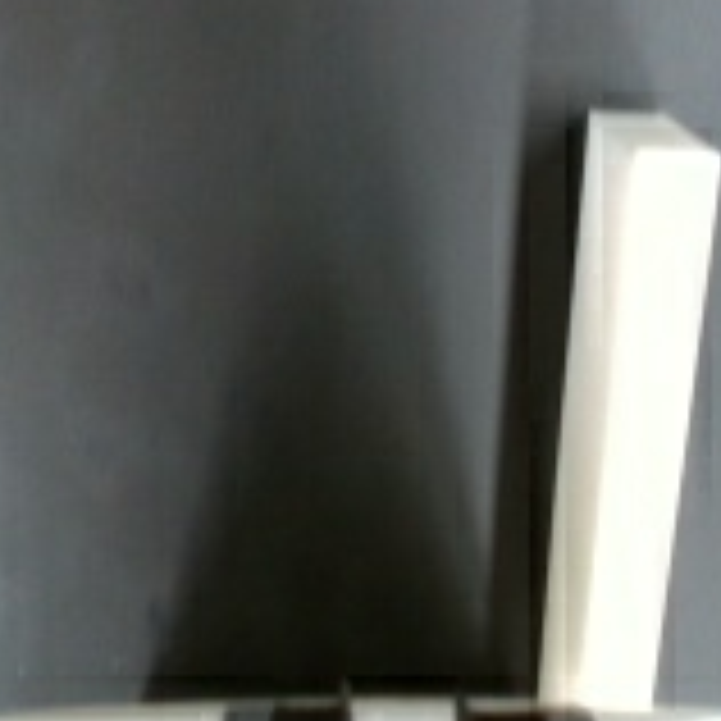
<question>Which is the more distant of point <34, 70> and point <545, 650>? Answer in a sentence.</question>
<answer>I think point <545, 650>.</answer>
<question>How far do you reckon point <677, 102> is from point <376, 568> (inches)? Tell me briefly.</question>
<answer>roughly 4.4in</answer>
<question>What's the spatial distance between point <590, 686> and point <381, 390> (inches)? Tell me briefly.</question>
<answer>approx 2.9in</answer>
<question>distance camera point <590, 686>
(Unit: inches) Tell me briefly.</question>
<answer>About 7.7in from the camera.</answer>
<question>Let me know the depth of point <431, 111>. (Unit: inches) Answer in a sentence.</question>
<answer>The camera is 7.6in from point <431, 111>.</answer>
